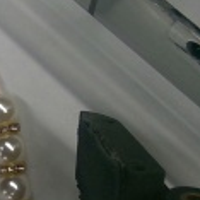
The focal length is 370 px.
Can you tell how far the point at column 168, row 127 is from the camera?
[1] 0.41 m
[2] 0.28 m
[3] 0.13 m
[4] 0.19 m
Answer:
[3]
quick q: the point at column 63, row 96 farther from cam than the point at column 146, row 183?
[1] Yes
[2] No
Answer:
[1]
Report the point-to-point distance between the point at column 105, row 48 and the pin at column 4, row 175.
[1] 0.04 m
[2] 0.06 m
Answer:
[2]
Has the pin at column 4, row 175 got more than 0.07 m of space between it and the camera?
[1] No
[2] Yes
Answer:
[2]
